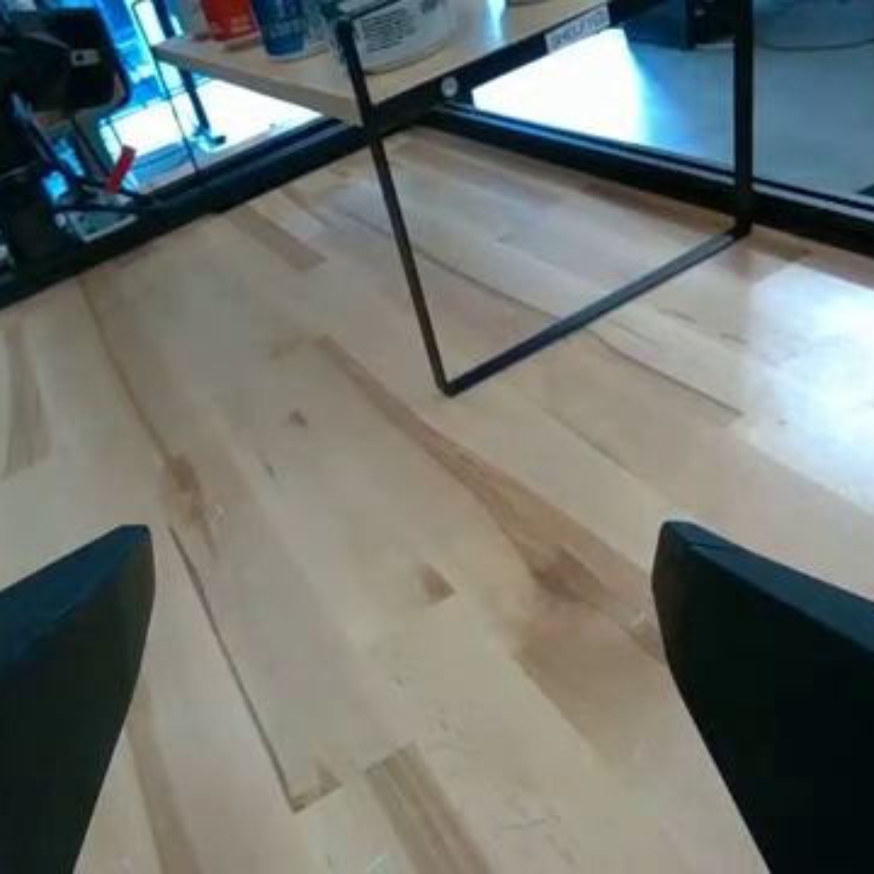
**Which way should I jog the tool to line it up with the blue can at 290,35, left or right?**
Left.

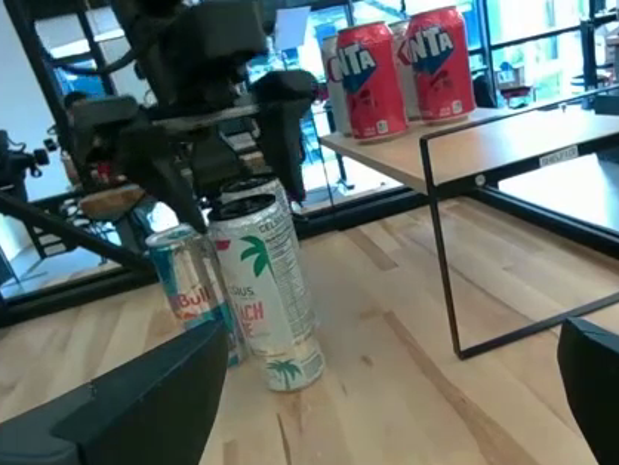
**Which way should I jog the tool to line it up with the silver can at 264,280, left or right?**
Left.

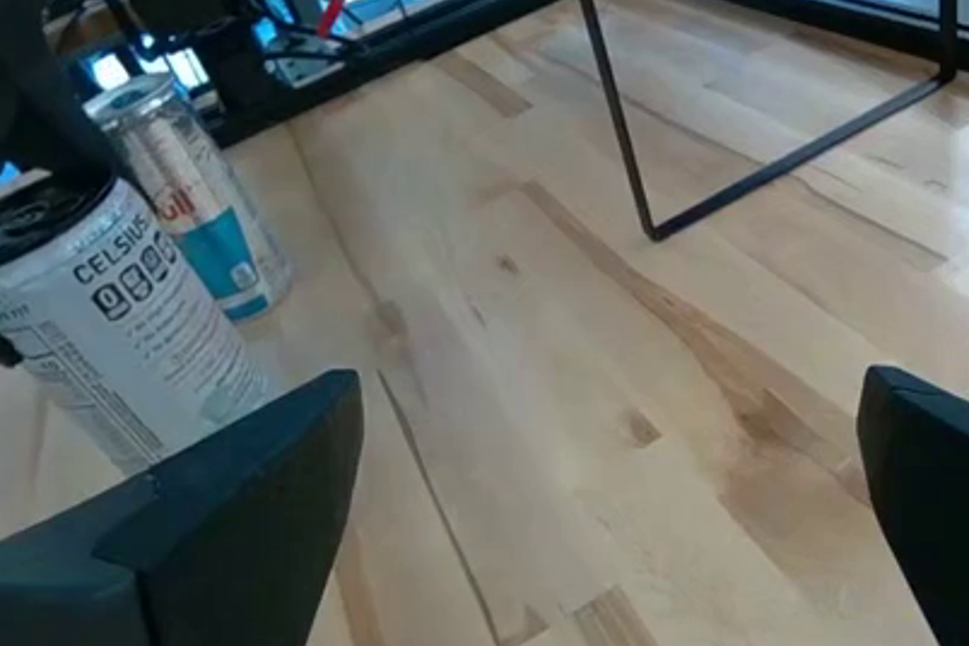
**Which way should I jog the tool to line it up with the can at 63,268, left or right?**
Left.

